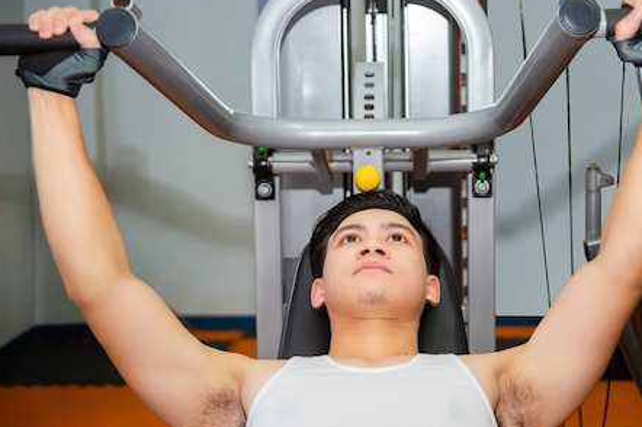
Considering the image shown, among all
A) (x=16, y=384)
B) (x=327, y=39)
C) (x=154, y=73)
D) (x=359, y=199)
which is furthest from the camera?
(x=16, y=384)

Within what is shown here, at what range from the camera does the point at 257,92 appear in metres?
1.87

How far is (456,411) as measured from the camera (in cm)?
145

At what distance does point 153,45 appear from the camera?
53.0 inches

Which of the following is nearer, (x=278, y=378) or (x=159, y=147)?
(x=278, y=378)

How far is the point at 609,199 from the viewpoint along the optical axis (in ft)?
11.5

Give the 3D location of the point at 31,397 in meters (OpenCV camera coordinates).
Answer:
(-1.15, 0.73, 3.81)

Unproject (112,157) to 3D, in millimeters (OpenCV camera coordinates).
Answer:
(-991, -266, 4571)

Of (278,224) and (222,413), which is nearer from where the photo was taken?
(222,413)

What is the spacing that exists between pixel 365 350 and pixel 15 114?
10.7 feet

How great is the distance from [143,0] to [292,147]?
120 inches

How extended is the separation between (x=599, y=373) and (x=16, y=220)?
3.44m

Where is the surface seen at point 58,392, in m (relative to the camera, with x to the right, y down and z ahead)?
(-1.05, 0.72, 3.85)

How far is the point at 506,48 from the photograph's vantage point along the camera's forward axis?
3.30 metres

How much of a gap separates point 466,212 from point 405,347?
41 centimetres

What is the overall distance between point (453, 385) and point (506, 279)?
6.08ft

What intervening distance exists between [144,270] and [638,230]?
345cm

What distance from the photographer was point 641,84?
6.51 feet

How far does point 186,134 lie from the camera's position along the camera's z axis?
14.9 ft

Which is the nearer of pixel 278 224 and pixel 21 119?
pixel 278 224

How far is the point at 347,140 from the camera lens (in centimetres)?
162

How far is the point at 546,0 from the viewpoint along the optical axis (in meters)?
3.23

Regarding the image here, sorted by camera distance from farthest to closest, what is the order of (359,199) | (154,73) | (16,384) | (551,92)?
(16,384) → (551,92) → (359,199) → (154,73)
